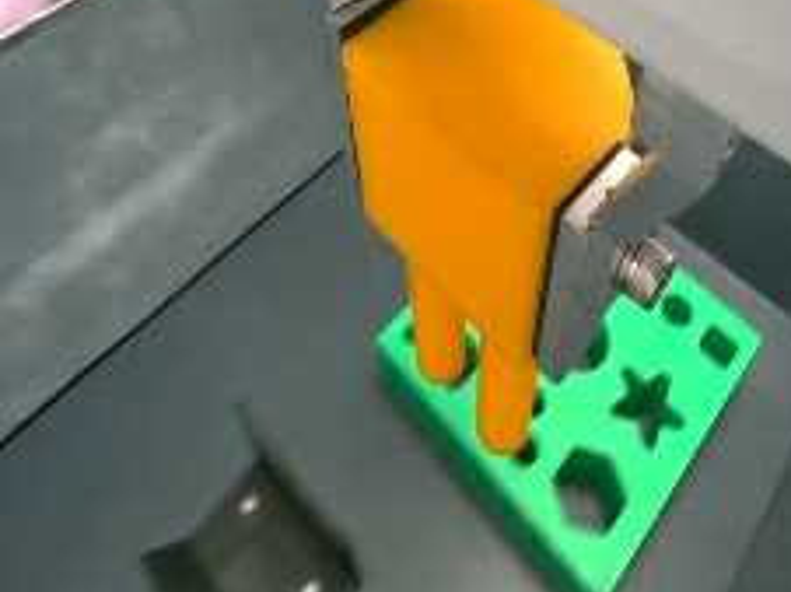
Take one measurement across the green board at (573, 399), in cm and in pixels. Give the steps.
Real size ≈ 24.3 cm
Opposite edges: (469, 487), (706, 290)
Size in the image = √((706 - 469)² + (487 - 290)²) = 308 px
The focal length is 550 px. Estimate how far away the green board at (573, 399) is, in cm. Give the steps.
Distance from the camera = focal length · real size / size in the image = 550 · 24.3 / 308 = 43.4 cm
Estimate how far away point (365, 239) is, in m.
0.565
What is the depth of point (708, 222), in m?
0.542
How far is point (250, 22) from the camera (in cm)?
56.8
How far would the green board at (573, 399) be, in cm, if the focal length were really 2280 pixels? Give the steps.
Distance from the camera = focal length · real size / size in the image = 2280 · 24.3 / 308 = 179.9 cm
